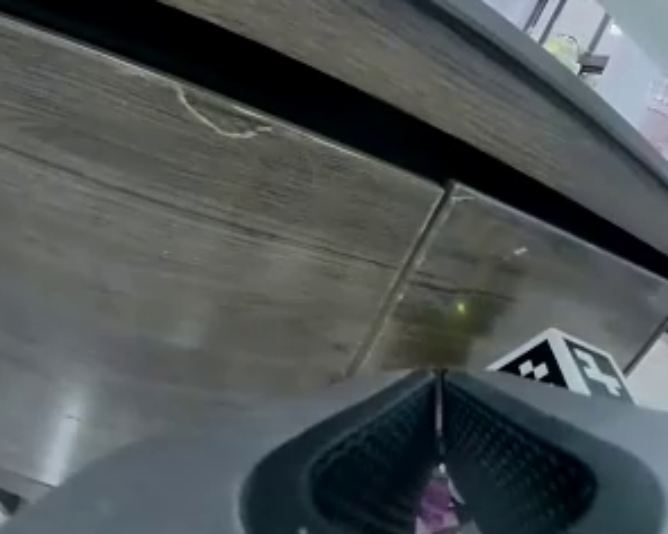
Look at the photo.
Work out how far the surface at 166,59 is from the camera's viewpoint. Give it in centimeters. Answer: About 13.7 cm.
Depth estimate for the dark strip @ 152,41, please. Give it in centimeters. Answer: About 13.2 cm.
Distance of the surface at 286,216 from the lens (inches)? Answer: About 7.2 in.
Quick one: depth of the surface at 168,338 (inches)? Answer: About 8.7 in.
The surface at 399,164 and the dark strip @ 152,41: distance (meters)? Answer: About 0.134 m.
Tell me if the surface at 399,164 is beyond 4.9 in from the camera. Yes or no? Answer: Yes.
